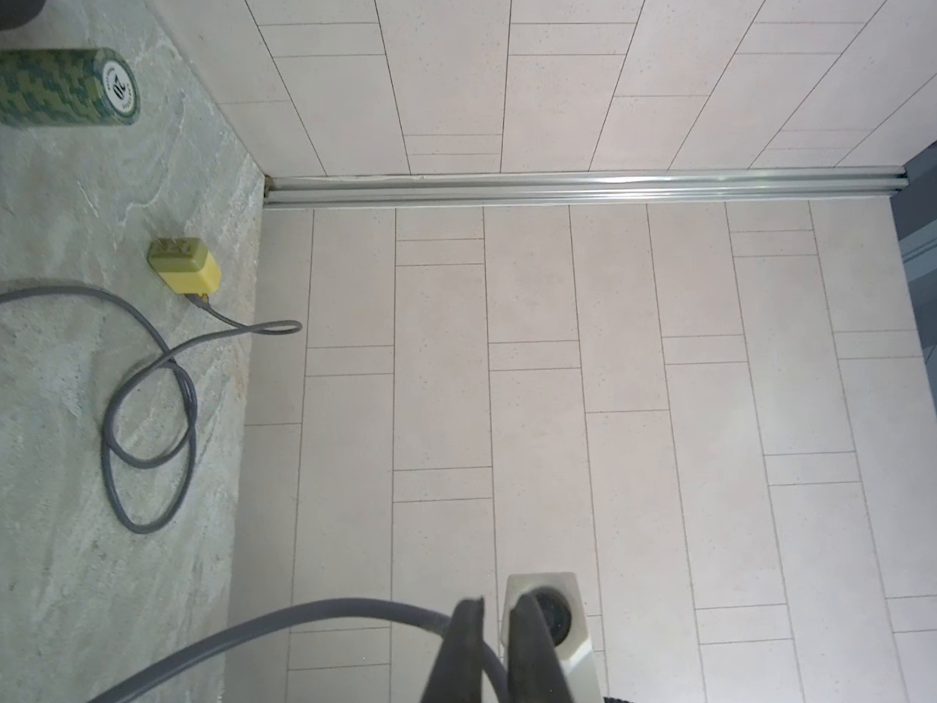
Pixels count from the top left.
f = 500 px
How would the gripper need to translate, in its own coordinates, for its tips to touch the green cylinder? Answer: left by 250 mm / up by 76 mm / forward by 240 mm
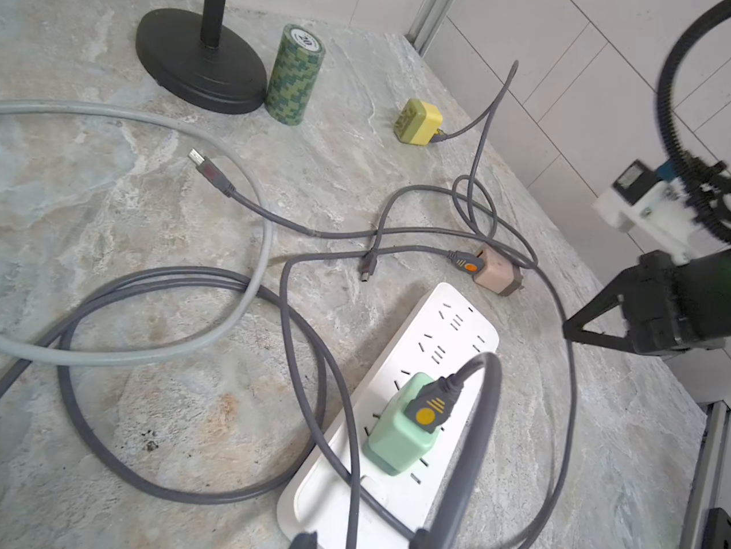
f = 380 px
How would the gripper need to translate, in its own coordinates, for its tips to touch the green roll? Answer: left by 54 mm / up by 133 mm / forward by 331 mm
